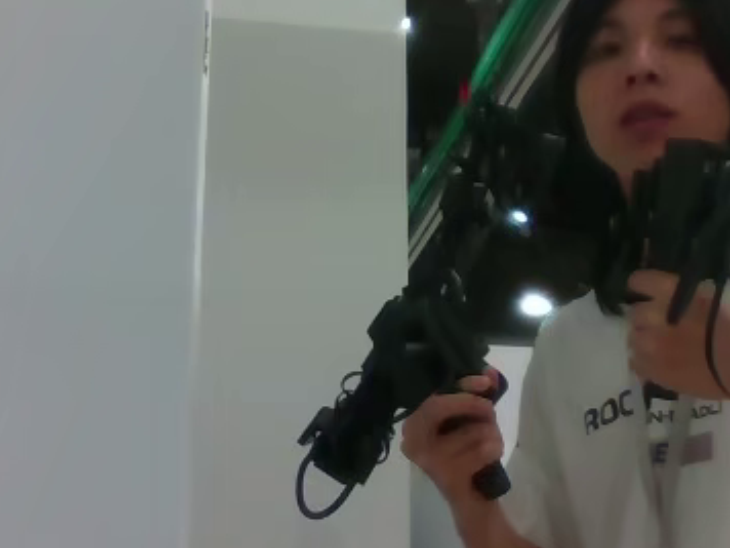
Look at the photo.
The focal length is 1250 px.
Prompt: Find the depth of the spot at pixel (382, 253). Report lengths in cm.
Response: 201.5 centimetres.

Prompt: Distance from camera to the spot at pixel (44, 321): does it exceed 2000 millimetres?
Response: Nope.

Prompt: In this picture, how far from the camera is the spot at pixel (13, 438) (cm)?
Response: 74.5 centimetres.

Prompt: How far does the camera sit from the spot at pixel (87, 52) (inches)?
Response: 31.9 inches.

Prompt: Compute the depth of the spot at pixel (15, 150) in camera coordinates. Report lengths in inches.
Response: 30.9 inches.

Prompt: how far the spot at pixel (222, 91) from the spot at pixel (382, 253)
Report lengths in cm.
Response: 37.5 centimetres.

